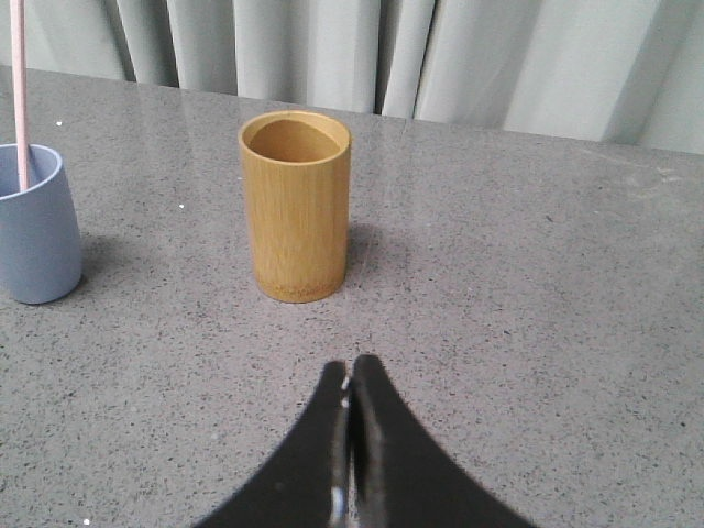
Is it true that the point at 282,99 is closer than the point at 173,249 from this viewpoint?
No

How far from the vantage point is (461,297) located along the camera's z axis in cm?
44.8

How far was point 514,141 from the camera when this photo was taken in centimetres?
66.7

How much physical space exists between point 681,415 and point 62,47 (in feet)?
2.684

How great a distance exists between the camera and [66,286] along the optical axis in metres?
0.422

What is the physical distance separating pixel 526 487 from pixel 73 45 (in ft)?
2.489

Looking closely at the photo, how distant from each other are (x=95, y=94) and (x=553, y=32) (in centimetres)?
58.2

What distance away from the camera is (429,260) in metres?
0.483

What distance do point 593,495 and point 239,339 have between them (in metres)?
0.251

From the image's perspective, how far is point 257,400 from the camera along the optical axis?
36.1 cm

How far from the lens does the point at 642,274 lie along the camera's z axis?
1.576ft

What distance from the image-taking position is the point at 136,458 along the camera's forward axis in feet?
1.071

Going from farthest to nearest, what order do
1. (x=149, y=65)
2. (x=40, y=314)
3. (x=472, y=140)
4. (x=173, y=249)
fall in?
(x=149, y=65)
(x=472, y=140)
(x=173, y=249)
(x=40, y=314)

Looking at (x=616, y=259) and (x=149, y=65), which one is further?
(x=149, y=65)

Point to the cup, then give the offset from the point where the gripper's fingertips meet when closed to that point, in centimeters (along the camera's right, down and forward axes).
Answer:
[35,224], offset (-21.5, -5.0, 25.4)

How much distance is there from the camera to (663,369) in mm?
398

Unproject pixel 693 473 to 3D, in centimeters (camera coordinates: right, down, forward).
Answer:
(21.2, 13.6, 33.4)

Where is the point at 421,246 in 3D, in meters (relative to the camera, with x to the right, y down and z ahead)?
(0.068, -0.004, 0.498)
